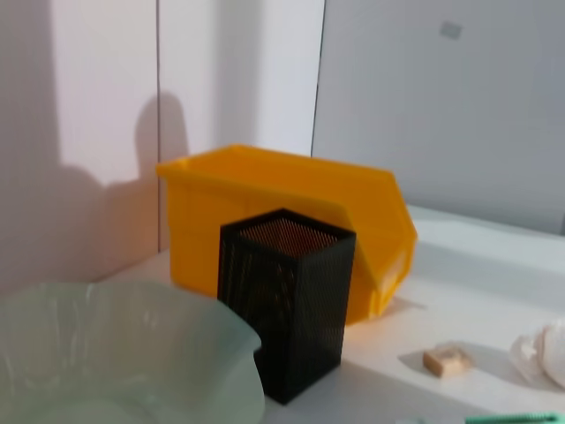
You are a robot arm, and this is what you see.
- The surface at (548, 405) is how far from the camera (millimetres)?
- 394 millimetres
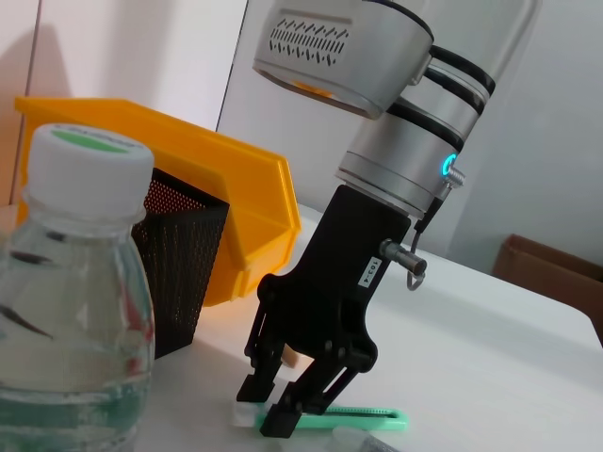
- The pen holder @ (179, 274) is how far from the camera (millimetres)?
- 364 millimetres
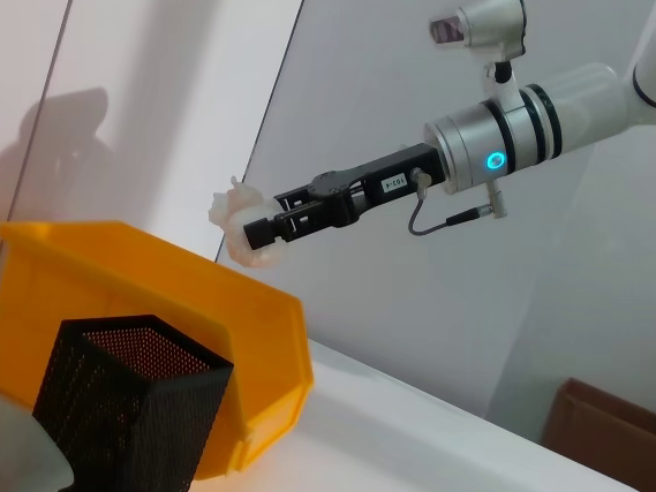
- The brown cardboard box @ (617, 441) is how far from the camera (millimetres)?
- 2387 millimetres
